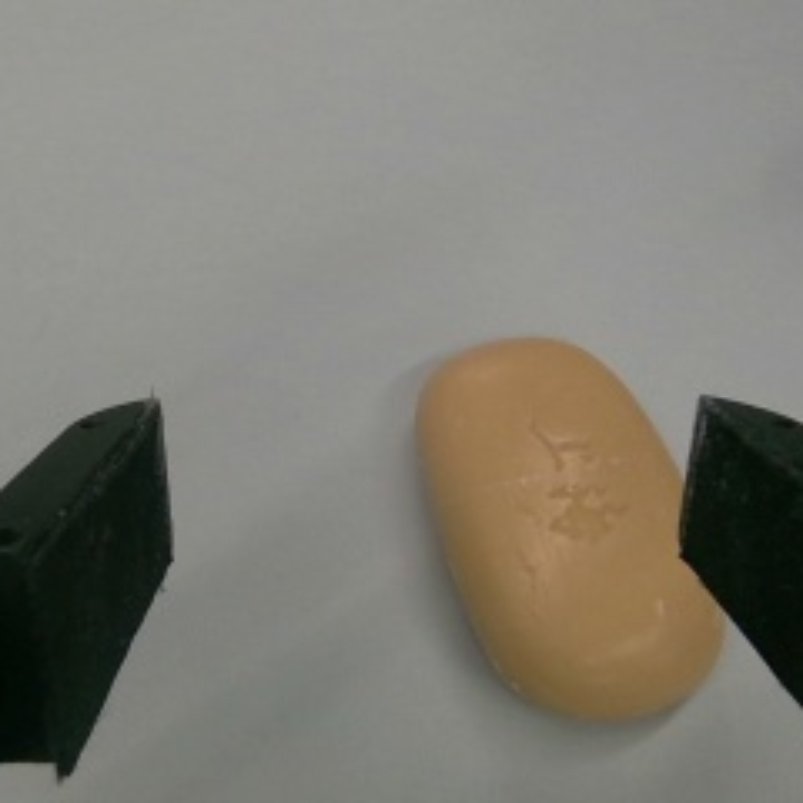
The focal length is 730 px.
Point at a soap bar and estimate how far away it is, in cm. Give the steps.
Pixel: (547, 460)
Endpoints: (511, 340), (622, 719)
Apparent size = sqrt((622 - 511)^2 + (719 - 340)^2) = 395 px
Real size: about 8.9 cm
Depth = focal length * real size / apparent size = 730 * 8.9 / 395 = 16.4 cm
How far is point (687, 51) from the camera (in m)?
0.284
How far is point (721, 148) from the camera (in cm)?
25.4
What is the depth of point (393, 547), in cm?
17.7
